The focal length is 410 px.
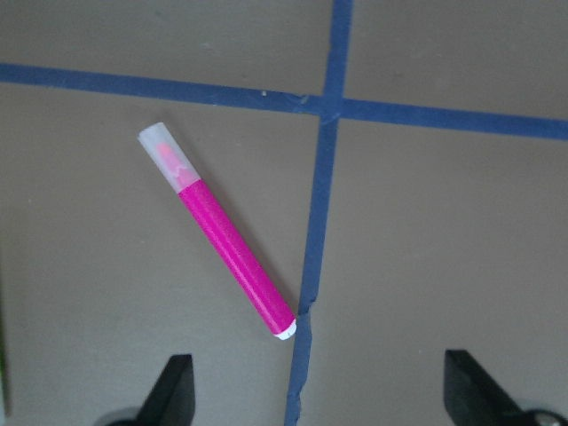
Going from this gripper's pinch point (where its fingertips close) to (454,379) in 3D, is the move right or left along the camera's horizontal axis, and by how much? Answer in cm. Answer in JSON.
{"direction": "right", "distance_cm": 4.4}

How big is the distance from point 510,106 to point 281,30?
12.0 centimetres

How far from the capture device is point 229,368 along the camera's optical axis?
243mm

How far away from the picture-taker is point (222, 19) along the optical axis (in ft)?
0.68

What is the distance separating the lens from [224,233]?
221 millimetres

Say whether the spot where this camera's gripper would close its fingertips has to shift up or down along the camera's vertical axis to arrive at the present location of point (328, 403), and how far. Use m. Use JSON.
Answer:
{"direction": "down", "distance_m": 0.054}

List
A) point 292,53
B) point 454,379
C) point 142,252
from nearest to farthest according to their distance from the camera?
point 454,379 → point 292,53 → point 142,252

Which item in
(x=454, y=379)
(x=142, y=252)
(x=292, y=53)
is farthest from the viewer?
(x=142, y=252)

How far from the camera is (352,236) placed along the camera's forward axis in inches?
8.79

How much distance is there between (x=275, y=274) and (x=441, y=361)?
4.18 inches

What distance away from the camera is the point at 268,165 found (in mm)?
219

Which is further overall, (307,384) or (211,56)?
(307,384)

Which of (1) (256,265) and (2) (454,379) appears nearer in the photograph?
(2) (454,379)

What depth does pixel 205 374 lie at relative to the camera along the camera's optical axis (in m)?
0.24

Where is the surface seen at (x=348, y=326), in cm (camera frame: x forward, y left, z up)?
(23.3, -3.5, -6.4)

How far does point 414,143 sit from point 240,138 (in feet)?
0.30

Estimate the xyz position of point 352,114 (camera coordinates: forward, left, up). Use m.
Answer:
(0.211, -0.034, 0.050)

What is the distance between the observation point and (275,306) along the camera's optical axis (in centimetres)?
22.4

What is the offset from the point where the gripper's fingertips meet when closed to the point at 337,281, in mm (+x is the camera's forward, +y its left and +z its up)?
(69, -17, 20)

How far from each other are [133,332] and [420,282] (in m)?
0.17

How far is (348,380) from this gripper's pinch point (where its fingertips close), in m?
0.09

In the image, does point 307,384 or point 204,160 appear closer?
point 204,160

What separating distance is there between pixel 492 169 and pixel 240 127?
13.2 centimetres

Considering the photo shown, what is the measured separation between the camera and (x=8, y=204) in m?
0.23

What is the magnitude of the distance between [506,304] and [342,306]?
89 mm

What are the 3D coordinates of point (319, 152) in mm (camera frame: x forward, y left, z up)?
(216, -17, 32)

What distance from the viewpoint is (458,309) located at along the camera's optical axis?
22.7 cm
